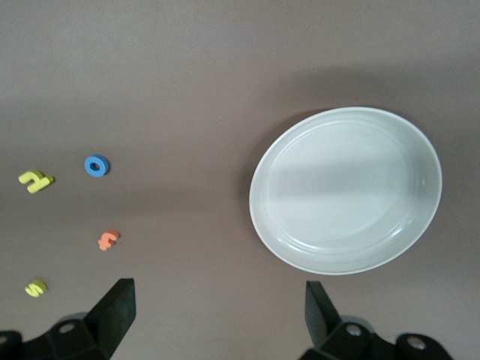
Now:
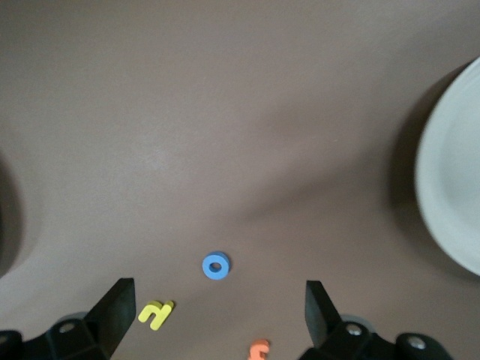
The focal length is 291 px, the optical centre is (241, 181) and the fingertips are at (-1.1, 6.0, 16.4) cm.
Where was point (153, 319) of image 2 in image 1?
[31, 184]
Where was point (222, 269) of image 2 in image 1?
[100, 170]
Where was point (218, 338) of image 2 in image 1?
[81, 218]
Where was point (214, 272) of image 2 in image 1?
[93, 170]
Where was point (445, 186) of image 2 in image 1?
[272, 190]
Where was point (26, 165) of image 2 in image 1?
out of view
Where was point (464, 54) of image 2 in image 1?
[326, 102]
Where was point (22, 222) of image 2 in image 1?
out of view
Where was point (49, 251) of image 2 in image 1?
out of view
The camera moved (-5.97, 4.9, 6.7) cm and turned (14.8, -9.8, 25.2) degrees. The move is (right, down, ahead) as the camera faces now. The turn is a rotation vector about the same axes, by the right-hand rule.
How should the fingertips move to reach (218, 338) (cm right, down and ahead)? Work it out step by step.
Match in image 1: (81, 218)
Lens distortion: small
Corrected for the turn = (81, 218) rotated by (-14.8, 9.8, -25.2) degrees = (175, 349)
Shift in x = 175 - 218 = -43 px
Pixels from centre = 175 - 241 = -66 px
Depth = (focal length × move right - pixels from centre × move ahead) / shift = (291 × (-5.97) - (-66) × 6.7) / (-43) = (-1737.27 - (-442.2)) / (-43) = -1295.07 / (-43) = 30.1 cm
Right of the camera ≈ -2.4 cm
Down from the camera ≈ 16.4 cm
From the fingertips = (right, down, depth) - fingertips = (-2.4, 16.4, 30.1) - (-1.1, 6.0, 16.4) = (-1.3, 10.4, 13.7) cm
Between the fingers? no
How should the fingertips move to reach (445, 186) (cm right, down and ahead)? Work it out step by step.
Match in image 1: (272, 190)
Lens distortion: small
Corrected for the turn = (272, 190) rotated by (-14.8, 9.8, -25.2) degrees = (343, 240)
Shift in x = 343 - 445 = -102 px
Pixels from centre = 343 - 241 = 102 px
Depth = (focal length × move right - pixels from centre × move ahead) / shift = (291 × (-5.97) - 102 × 6.7) / (-102) = (-1737.27 - 683.4) / (-102) = -2420.67 / (-102) = 23.7 cm
Right of the camera ≈ 16.8 cm
Down from the camera ≈ 0.4 cm
From the fingertips = (right, down, depth) - fingertips = (16.8, 0.4, 23.7) - (-1.1, 6.0, 16.4) = (17.9, -5.6, 7.3) cm
Between the fingers? no
